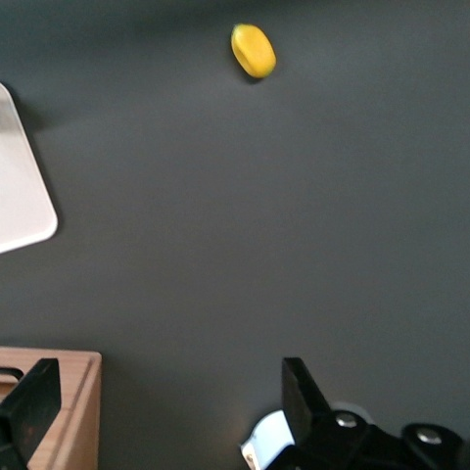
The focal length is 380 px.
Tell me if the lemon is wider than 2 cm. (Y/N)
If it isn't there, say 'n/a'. Y
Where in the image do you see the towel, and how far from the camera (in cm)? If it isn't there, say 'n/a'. n/a
